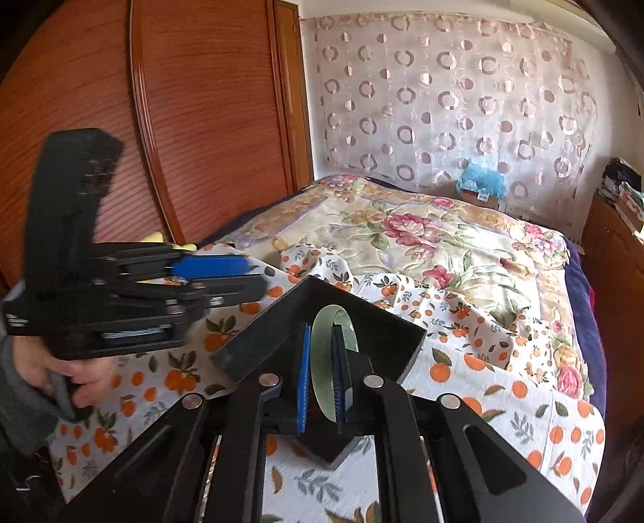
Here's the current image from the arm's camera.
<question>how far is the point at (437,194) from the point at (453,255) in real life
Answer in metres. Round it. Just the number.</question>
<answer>1.19</answer>
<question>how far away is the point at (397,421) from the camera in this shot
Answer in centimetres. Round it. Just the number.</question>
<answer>6</answer>
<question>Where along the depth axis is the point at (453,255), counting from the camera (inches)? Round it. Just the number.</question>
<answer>31</answer>
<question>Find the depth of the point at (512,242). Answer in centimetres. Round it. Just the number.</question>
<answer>83</answer>
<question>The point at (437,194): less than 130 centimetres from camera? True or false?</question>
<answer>False.</answer>
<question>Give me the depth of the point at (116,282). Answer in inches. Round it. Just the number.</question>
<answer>4</answer>
